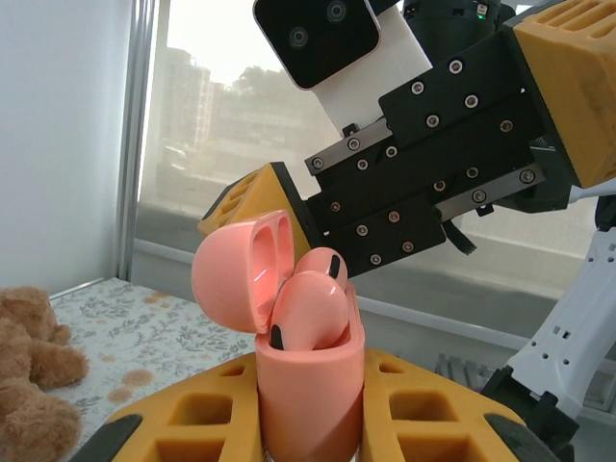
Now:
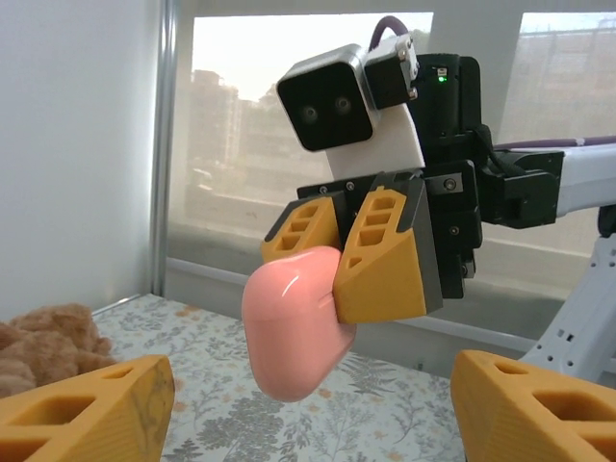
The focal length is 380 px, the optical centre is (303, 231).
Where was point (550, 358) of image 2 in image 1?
[545, 356]
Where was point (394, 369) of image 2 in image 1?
hidden
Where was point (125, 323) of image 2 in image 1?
[87, 309]
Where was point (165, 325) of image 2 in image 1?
[131, 312]
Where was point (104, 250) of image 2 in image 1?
[65, 230]
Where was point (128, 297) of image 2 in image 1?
[90, 281]
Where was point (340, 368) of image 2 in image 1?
hidden
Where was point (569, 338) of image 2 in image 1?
[565, 335]
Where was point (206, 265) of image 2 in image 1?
[177, 249]
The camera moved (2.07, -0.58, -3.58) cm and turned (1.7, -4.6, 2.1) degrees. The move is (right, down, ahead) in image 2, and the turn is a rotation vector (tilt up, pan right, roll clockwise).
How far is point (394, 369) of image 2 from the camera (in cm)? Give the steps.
Same point in image 1: hidden, so can't triangulate
Depth ≈ 69.9 cm
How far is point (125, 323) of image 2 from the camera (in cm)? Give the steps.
Same point in image 1: (87, 309)
Lens distortion: small
With the camera's turn undone = (87, 309) rotated by (-1.7, 4.6, -2.1) degrees = (127, 324)
Shift in x = 127 − 125 = 2 px, too small to triangulate
Depth ≈ 74.9 cm
